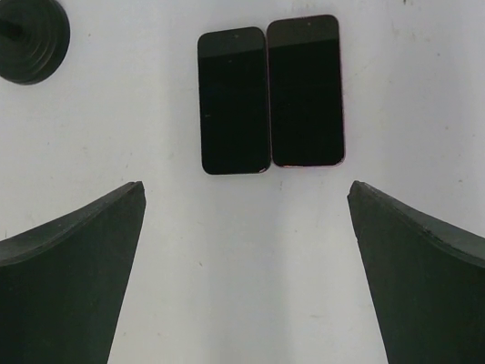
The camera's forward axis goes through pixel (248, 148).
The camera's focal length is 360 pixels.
[request] The camera defines the axes x right, y up, z backward. What's the position of the phone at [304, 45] relative to it in millimetres?
[reply] (54, 101, -347)
[request] Please provide the camera-relative position of the disc as an (x, y, z) triple in millimetres, using the convention x right, y up, z backward.
[reply] (-261, 101, -410)
